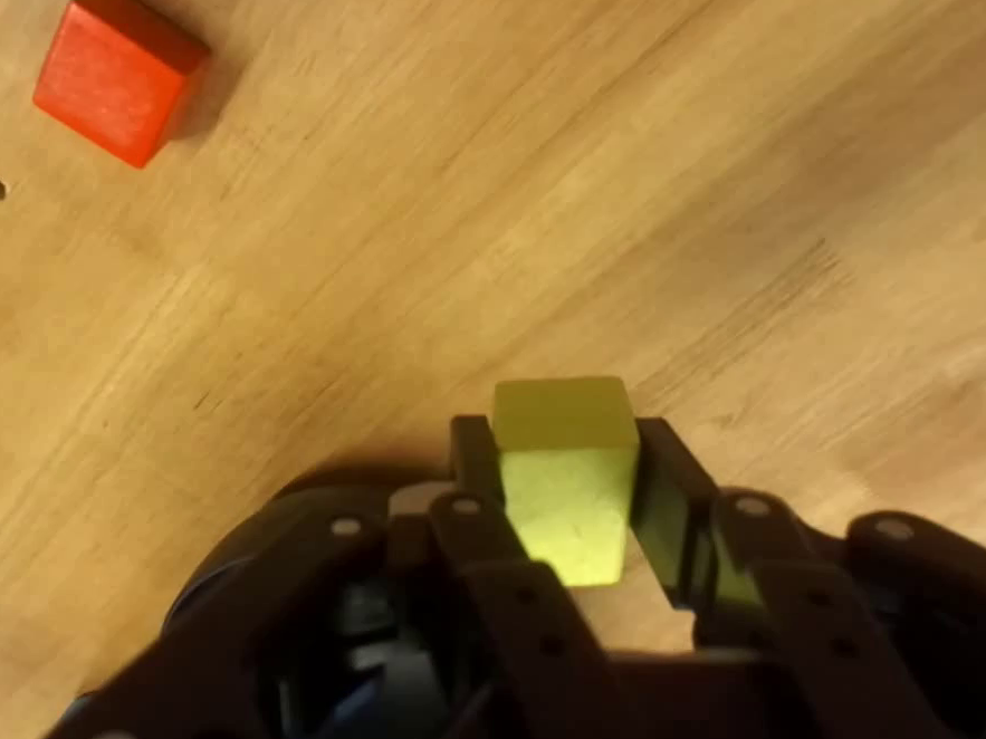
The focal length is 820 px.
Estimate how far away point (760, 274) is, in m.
0.286
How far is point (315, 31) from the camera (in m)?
0.256
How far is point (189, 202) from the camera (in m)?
0.294
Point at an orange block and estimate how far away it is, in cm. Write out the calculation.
Pixel: (124, 63)
Endpoints: (80, 133), (155, 12)
Size in the image = √((155 − 80)² + (133 − 12)²) = 142 px
Physical size ≈ 4.4 cm
Distance from the camera = focal length × physical size / size in the image = 820 × 4.4 / 142 = 25.4 cm
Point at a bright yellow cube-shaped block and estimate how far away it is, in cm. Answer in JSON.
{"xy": [566, 434], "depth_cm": 15.3}
